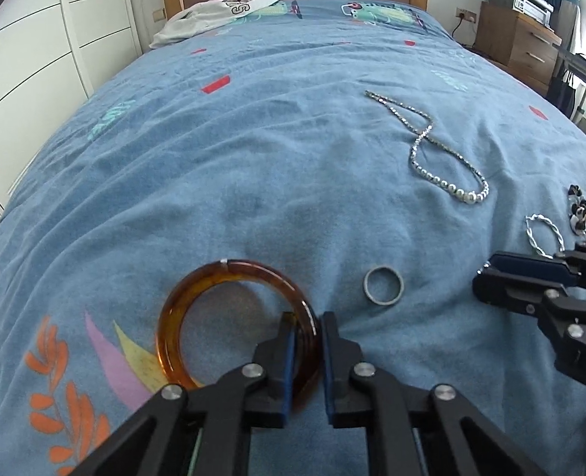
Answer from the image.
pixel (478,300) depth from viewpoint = 10.9 centimeters
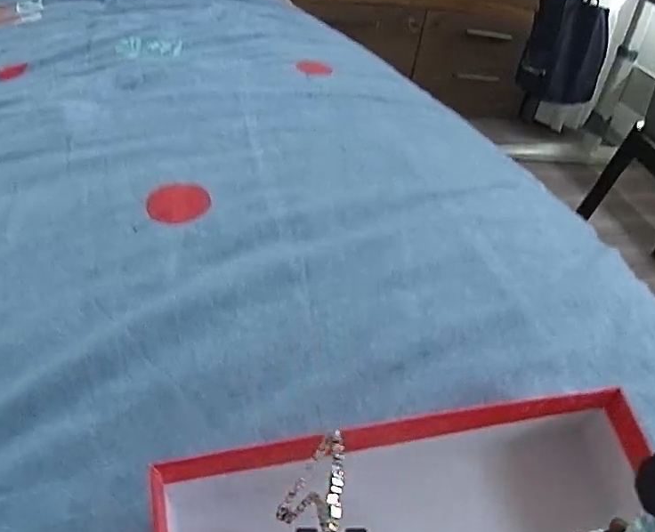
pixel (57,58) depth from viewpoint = 57.9 centimeters
